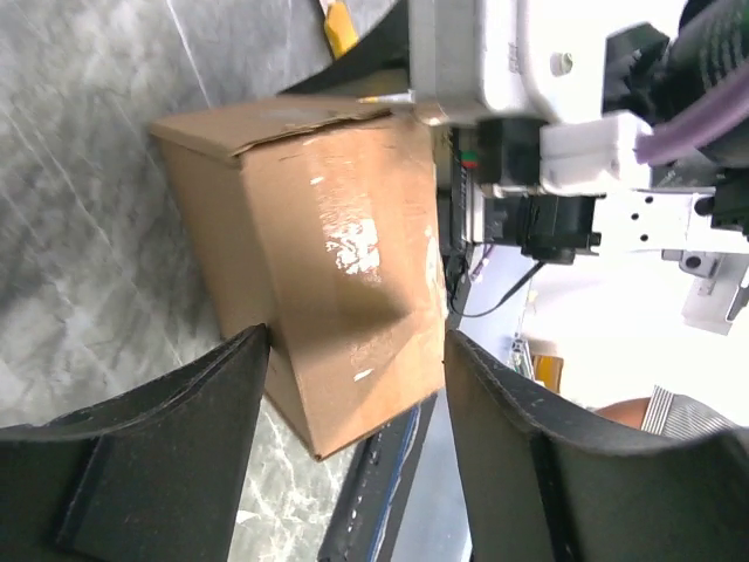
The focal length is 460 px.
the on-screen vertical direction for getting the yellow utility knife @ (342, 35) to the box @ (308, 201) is down
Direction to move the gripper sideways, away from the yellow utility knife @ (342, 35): right.
